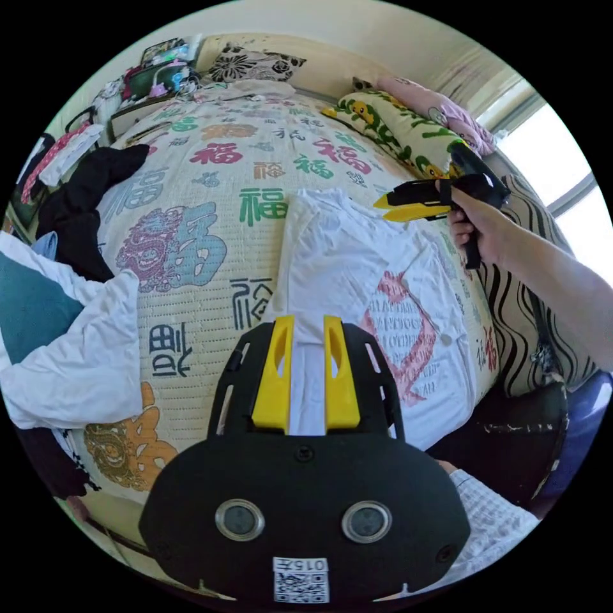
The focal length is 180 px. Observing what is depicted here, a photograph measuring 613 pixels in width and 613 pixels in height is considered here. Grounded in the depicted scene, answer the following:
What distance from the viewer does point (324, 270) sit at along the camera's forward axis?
0.254m

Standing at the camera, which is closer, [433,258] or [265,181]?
[265,181]

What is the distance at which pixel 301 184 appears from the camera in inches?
11.64

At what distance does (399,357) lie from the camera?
25.7 cm

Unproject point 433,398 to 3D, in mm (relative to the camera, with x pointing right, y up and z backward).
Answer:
(228, -154, -255)

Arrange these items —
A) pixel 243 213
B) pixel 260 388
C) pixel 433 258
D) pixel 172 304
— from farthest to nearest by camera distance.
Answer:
pixel 433 258 > pixel 243 213 > pixel 172 304 > pixel 260 388

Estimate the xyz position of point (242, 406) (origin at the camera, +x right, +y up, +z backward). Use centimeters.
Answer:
(-2.7, -3.8, -6.4)

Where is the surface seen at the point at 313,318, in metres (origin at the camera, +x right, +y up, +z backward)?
(0.007, -0.007, -0.230)

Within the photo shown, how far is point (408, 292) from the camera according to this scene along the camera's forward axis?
0.304 m

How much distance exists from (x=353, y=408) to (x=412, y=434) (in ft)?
0.911

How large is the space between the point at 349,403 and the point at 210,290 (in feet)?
0.653

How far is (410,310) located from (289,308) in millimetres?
220

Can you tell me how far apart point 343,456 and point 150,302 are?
9.69 inches

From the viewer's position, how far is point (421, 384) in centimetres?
25.6

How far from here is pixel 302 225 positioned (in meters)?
0.266

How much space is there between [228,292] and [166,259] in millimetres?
103

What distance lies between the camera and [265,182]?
273 millimetres

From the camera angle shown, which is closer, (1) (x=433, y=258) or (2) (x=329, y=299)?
(2) (x=329, y=299)

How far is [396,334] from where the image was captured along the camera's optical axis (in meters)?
0.267

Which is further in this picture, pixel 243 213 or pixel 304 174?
pixel 304 174

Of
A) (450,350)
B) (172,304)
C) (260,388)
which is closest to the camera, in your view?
(260,388)

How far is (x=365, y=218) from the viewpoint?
0.324 m

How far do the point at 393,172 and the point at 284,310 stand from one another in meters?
0.676
